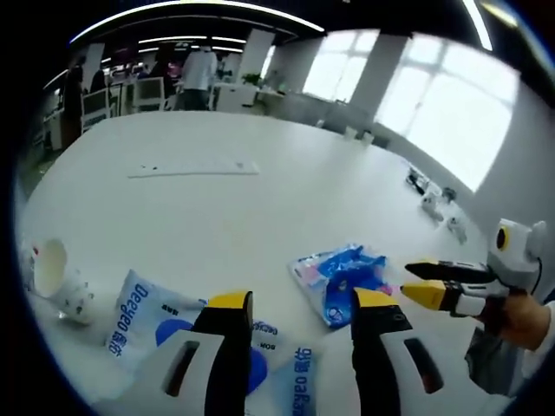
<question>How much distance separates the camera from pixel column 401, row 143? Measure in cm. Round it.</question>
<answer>201</answer>
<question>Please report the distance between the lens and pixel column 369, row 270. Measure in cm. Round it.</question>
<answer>25</answer>
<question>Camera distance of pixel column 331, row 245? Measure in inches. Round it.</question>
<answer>12</answer>
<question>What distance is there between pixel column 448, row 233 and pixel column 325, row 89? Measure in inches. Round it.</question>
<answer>145</answer>
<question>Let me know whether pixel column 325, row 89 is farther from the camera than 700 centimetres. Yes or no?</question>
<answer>No.</answer>
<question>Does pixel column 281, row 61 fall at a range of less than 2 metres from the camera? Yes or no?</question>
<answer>No.</answer>
